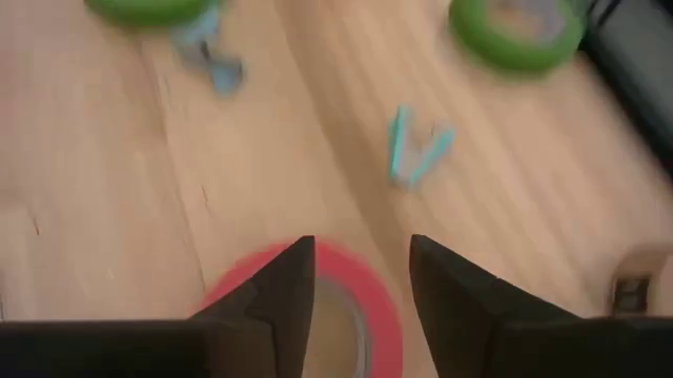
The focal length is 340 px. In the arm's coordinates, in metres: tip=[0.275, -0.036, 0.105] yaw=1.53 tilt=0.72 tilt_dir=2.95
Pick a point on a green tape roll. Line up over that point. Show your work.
Green tape roll: pixel (515, 54)
Where the gripper would land: (325, 283)
Gap right in the picture ≈ 0.163 m
Gap up in the picture ≈ 0.193 m
Picture right, in the arm's axes = (cos(yaw), sin(yaw)) = (cos(1.53), sin(1.53)) = (0.041, 0.999)
Picture up, in the arm's axes = (-sin(yaw), cos(yaw)) = (-0.999, 0.041)
Move = gap right × picture right + gap up × picture up = 0.163 × (0.041, 0.999) + 0.193 × (-0.999, 0.041) = (-0.186, 0.171) m
Goal = tip + move = (0.275, -0.036) + (-0.186, 0.171) = (0.089, 0.135) m
Length of the move = √((-0.186)² + 0.171²) = 0.253 m
Lined up to begin with (within 0.02 m)? 0.253 ≥ 0.02, so no
